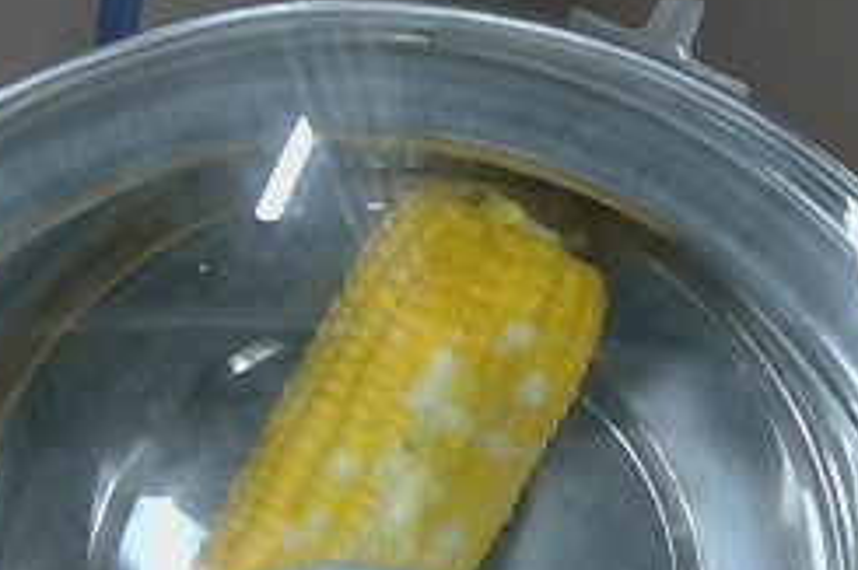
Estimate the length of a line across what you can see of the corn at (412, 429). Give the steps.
Physical size ≈ 4.9 cm
Edges: (299, 368), (521, 488)
Apparent size = sqrt((521 - 299)^2 + (488 - 368)^2) = 252 px
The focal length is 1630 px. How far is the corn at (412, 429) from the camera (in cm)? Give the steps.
Depth = focal length * physical size / apparent size = 1630 * 4.9 / 252 = 31.7 cm
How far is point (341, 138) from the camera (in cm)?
28.3
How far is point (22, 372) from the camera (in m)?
0.338
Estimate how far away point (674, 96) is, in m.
0.278
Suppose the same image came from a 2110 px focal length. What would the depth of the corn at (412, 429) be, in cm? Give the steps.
Depth = focal length * physical size / apparent size = 2110 * 4.9 / 252 = 41.0 cm
